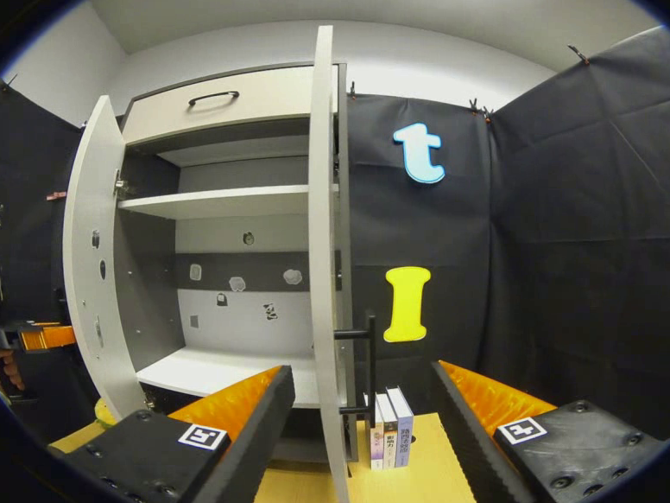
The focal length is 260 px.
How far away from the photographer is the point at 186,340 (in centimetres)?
61.8

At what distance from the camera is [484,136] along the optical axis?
0.747 metres

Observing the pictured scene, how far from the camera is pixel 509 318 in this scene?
706 mm

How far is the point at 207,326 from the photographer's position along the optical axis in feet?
2.052

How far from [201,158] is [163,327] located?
0.485m

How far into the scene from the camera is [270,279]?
633 mm

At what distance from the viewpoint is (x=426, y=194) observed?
0.781 metres

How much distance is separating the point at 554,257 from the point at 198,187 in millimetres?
994

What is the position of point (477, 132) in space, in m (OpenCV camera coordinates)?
(0.511, -0.506, 0.755)

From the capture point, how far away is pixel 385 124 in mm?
772

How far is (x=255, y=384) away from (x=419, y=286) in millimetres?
755

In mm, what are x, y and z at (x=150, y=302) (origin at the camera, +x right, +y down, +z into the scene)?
(-452, 133, 493)

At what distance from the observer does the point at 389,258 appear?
0.796 m

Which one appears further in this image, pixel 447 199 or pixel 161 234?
pixel 447 199

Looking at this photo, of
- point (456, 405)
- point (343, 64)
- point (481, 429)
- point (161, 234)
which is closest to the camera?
point (481, 429)

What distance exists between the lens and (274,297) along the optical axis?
637 millimetres

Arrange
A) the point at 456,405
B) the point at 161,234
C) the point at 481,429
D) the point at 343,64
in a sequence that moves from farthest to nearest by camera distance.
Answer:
the point at 161,234 > the point at 343,64 > the point at 456,405 > the point at 481,429

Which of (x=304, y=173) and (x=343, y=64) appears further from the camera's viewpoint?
(x=304, y=173)

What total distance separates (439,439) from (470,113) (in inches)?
50.26

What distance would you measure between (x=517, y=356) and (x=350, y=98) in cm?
114.2

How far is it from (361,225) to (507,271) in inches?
20.42

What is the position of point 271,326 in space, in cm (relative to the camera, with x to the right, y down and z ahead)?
(-16.7, 21.7, 63.9)

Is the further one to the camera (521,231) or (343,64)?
(521,231)
